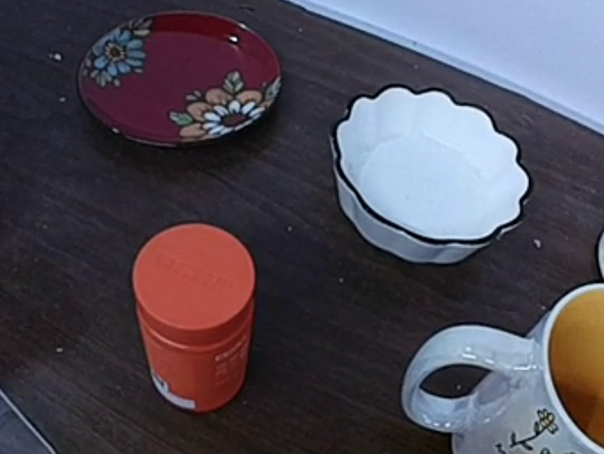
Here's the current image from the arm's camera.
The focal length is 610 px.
Toward which side of the image, left or right, must the red plate at (171, 79) move to be horizontally centred? -> Right.
Assess: is the red plate at (171, 79) too wide for a finger spread of 8.5 centimetres? -> Yes.
